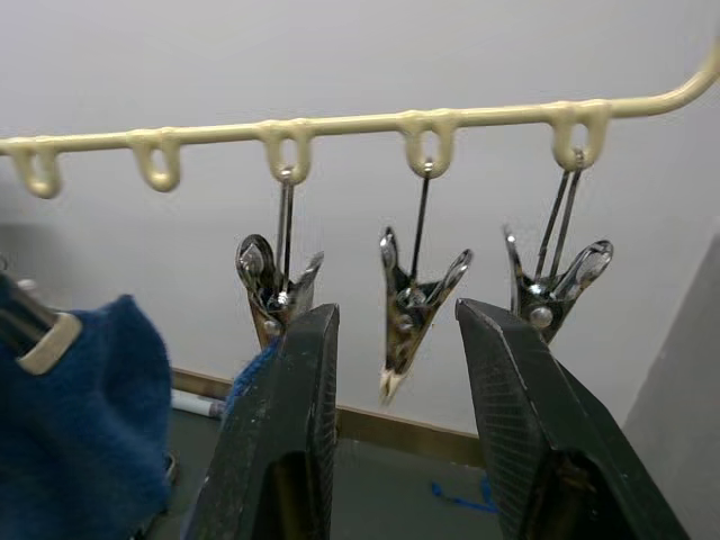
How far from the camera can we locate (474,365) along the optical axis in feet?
0.310

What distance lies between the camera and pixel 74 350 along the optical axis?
172 mm

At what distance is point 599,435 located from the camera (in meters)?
0.062

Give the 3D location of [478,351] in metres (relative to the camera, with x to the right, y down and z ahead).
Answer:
(0.024, 0.018, 0.090)

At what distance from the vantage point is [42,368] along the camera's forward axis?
0.161 metres

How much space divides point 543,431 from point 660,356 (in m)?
0.942

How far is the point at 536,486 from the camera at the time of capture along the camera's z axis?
64 mm

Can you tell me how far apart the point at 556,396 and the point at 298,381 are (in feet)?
0.131

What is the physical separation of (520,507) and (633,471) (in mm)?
18

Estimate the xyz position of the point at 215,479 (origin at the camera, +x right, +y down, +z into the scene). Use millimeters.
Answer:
(-19, 29, 59)

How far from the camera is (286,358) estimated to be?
75mm

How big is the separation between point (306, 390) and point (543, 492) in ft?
0.125

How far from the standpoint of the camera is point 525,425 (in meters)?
0.066

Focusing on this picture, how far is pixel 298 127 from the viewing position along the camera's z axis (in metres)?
0.199

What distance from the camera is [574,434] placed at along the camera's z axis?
6.2cm

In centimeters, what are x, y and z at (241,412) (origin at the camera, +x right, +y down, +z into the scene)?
(-1.8, 2.2, 6.6)
